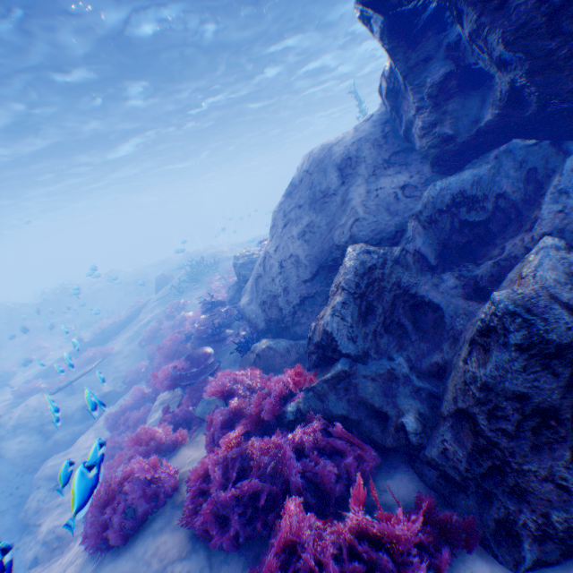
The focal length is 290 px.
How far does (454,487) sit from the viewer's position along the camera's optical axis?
309 centimetres

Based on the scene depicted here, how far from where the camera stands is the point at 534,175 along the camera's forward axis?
4.26 meters

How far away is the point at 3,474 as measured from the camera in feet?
41.9

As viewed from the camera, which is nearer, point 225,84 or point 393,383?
point 393,383

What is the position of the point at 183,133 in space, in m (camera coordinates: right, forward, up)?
(-8.71, 24.34, 12.97)

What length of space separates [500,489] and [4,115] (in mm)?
21101

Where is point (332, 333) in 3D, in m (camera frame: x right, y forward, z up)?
(0.68, 4.22, -0.69)

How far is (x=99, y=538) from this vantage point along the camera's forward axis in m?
3.88

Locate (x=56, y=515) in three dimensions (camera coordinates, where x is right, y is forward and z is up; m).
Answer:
(-6.58, 8.20, -6.55)

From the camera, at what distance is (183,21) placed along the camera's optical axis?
11078mm

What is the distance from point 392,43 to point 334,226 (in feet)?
10.2

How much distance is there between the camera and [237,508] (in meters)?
3.14

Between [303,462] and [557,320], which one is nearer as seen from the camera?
[557,320]

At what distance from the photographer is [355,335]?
164 inches

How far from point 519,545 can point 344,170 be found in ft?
20.7

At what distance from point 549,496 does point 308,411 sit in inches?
98.1

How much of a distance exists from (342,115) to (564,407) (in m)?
42.6

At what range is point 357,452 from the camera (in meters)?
3.46

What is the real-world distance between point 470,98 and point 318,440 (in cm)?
571

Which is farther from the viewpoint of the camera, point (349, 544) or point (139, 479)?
point (139, 479)

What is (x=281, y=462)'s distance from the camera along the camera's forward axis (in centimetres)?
347

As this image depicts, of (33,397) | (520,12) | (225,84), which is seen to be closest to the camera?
(520,12)

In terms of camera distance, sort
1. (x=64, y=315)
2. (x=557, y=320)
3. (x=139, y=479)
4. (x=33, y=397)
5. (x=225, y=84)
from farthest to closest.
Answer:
1. (x=64, y=315)
2. (x=225, y=84)
3. (x=33, y=397)
4. (x=139, y=479)
5. (x=557, y=320)
